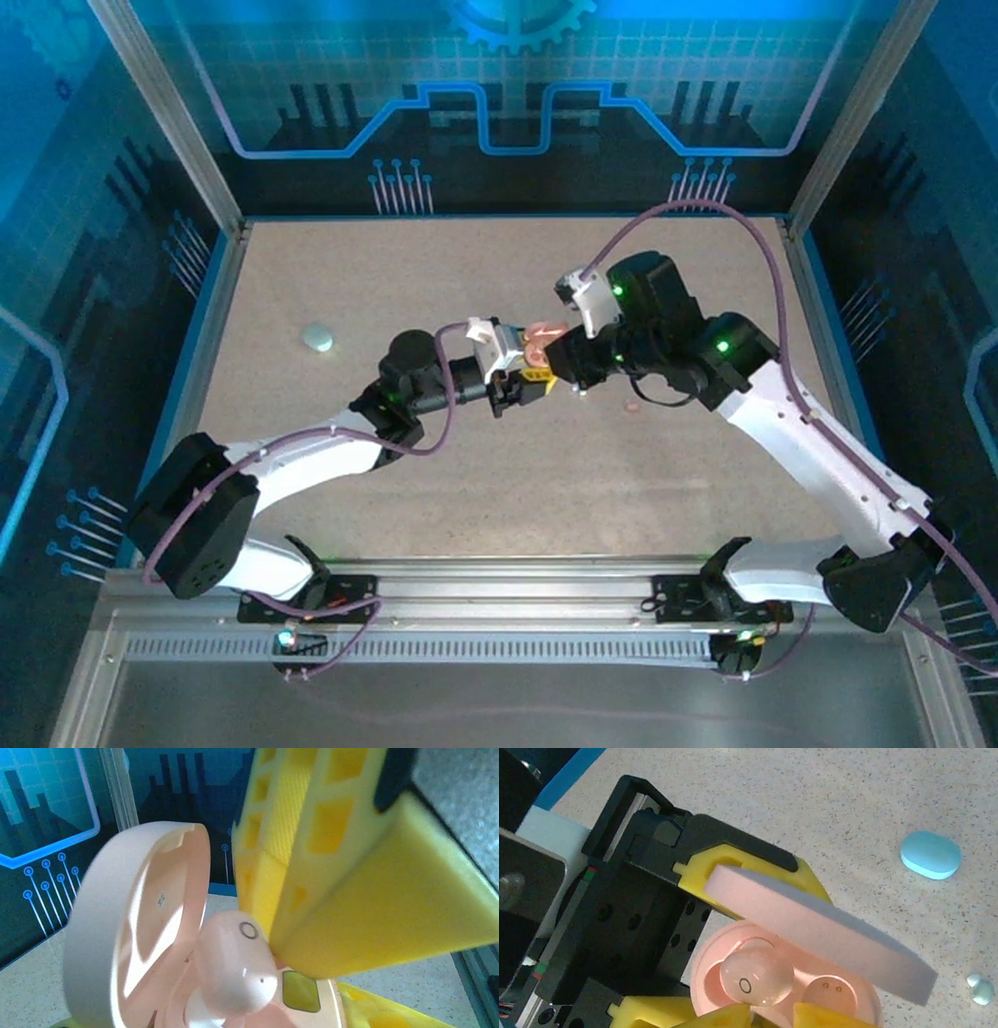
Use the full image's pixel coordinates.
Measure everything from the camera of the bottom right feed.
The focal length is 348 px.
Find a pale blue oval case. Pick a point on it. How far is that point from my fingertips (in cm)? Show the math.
Where the fingertips would meet: at (771, 1020), depth ≈ 9.3 cm
Pale blue oval case: at (930, 855), depth ≈ 35.1 cm
Ahead = object depth - fingertip depth = 35.1 - 9.3 = 25.8 cm
Right of the fingertips ≈ 16.6 cm
Down from the fingertips ≈ -7.1 cm
Straight-line distance = √(ahead² + right² + down²) = √(25.8² + 16.6² + (-7.1)²) = 31.5 cm
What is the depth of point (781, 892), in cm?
8.2
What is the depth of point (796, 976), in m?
0.097
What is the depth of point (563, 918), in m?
0.113
